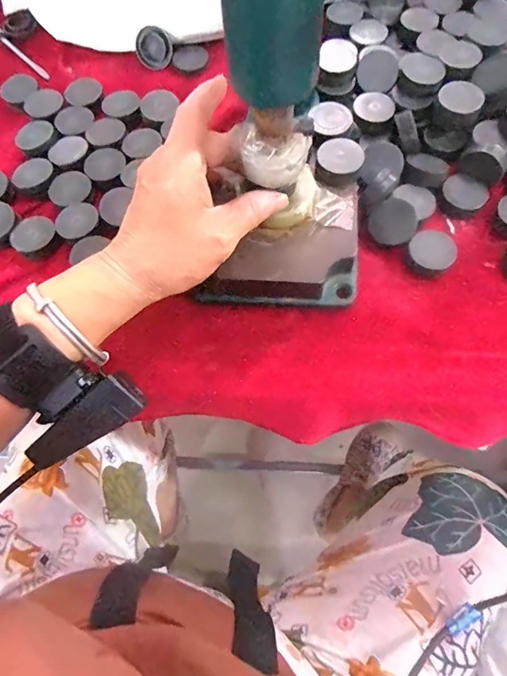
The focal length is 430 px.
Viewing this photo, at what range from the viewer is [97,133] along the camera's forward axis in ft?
1.182

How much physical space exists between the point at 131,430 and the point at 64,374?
0.734ft

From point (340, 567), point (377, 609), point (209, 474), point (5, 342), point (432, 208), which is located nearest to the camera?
point (5, 342)

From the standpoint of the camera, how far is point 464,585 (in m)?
0.347

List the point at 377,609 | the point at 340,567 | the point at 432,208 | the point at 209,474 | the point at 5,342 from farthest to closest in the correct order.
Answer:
1. the point at 209,474
2. the point at 340,567
3. the point at 377,609
4. the point at 432,208
5. the point at 5,342

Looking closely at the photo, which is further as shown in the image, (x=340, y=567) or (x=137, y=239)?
(x=340, y=567)

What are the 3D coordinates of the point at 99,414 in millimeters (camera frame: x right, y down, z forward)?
(-93, 46, 260)

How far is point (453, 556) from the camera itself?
14.08 inches

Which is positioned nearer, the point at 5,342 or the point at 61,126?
the point at 5,342

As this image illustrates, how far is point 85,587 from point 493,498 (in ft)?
1.147

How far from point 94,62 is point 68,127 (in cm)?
10.2

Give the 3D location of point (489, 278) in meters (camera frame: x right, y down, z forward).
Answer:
(0.165, -0.042, 0.300)

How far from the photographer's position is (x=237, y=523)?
104.0cm

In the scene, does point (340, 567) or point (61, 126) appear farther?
point (340, 567)

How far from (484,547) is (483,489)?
5.2cm

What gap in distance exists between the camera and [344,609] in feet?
1.208

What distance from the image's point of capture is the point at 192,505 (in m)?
1.073

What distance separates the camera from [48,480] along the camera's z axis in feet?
1.299

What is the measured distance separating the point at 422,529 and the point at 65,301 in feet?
1.126

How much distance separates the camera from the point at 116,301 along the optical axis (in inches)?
9.63

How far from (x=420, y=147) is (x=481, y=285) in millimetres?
120

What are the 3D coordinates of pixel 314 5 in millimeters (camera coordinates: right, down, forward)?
(27, -147, 190)

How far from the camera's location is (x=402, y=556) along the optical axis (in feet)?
1.215
